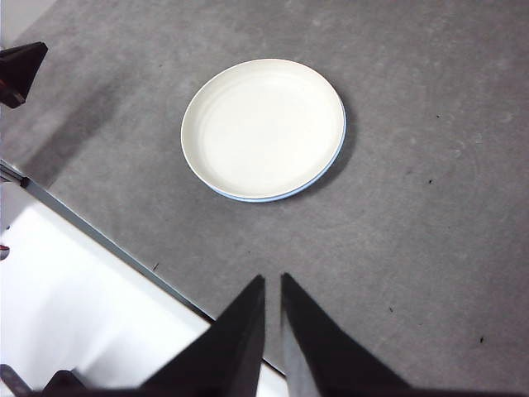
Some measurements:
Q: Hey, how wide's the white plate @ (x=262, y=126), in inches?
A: 8.3 in
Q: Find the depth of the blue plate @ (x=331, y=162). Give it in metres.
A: 0.428 m
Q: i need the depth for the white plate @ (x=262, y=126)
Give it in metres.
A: 0.483 m
